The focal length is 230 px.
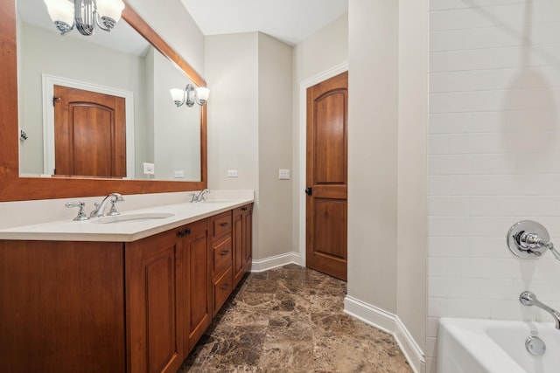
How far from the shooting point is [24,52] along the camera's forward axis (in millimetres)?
987

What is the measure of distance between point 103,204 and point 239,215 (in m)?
1.12

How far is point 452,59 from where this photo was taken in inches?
41.4

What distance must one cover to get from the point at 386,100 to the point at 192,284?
1644 mm

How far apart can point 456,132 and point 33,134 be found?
1.90 metres

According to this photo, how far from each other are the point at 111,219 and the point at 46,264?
16.8 inches

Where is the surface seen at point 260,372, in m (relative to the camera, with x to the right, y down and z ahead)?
(-0.10, 0.99, 1.23)

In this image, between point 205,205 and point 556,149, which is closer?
point 556,149

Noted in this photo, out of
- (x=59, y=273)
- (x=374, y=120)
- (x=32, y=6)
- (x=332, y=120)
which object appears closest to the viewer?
(x=59, y=273)

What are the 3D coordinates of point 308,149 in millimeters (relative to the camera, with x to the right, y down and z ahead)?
(340, -439, 2770)

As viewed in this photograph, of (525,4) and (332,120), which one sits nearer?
(525,4)

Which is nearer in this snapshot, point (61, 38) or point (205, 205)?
point (61, 38)

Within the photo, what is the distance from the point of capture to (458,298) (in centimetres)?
107

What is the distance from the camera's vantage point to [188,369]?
4.07 ft

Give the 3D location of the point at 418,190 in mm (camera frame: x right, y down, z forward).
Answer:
(717, 23, 1198)

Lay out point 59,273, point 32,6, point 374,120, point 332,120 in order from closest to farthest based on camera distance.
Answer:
point 59,273 → point 32,6 → point 374,120 → point 332,120

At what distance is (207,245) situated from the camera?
4.86 feet

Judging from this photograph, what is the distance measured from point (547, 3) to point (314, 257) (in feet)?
8.08

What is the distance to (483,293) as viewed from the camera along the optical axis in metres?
1.06

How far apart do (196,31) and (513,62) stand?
2709 millimetres

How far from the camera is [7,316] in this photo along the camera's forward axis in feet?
2.77

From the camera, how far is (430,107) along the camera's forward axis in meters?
1.07

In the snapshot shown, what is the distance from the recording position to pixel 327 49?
2529 millimetres
